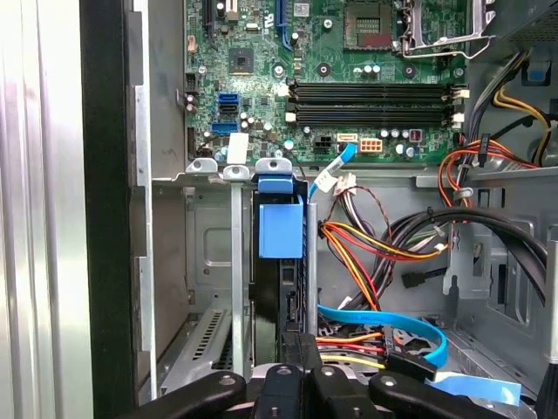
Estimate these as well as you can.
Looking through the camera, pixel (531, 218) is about 8.8in away.
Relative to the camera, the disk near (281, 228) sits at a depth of 6.5in.
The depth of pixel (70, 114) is 5.7in.
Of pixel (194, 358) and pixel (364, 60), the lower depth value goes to pixel (194, 358).
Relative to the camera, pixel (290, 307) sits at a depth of 6.8in.
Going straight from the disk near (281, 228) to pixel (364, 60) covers 8.1in.
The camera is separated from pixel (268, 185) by 6.3in.
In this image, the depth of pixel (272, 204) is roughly 6.5in.
